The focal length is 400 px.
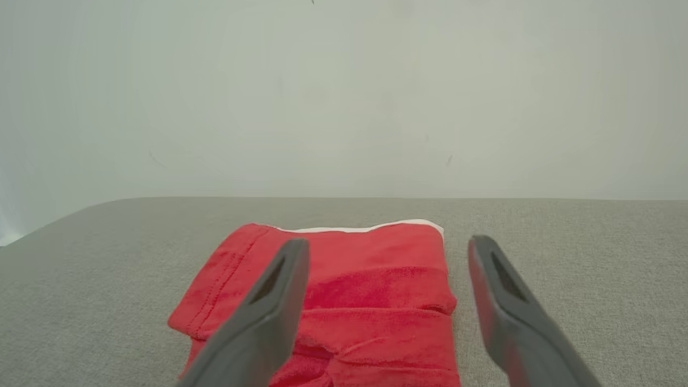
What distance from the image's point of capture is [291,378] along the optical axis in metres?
0.208

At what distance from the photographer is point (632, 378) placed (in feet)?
0.647

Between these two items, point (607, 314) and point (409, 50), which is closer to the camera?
point (607, 314)

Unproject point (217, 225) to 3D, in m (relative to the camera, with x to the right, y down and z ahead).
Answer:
(-0.148, 0.039, 0.501)

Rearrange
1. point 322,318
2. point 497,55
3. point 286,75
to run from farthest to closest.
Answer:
point 286,75 → point 497,55 → point 322,318

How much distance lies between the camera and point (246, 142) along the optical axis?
0.765 meters

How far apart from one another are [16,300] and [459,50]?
0.589 metres

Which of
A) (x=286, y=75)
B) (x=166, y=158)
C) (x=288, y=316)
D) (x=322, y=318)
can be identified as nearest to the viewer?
(x=288, y=316)

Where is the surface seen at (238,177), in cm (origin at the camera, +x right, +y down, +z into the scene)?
(-19.5, -2.9, 80.2)

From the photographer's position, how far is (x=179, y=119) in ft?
2.644

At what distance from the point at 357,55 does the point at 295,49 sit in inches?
4.03

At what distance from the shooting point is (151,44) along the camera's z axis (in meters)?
0.767

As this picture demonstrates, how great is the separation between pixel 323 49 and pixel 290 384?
0.541 meters

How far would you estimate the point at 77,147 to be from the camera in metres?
0.944

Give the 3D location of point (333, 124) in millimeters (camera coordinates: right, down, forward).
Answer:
(-15, -113, 683)

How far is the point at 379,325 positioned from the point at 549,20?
0.485m

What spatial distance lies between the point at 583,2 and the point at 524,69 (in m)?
0.102

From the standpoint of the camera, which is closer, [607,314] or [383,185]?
[607,314]

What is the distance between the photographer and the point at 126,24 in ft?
2.538

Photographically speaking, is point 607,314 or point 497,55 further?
point 497,55

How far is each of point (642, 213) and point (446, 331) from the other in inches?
11.25

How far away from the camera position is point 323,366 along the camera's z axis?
0.675 ft

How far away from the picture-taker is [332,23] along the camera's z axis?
2.051 feet
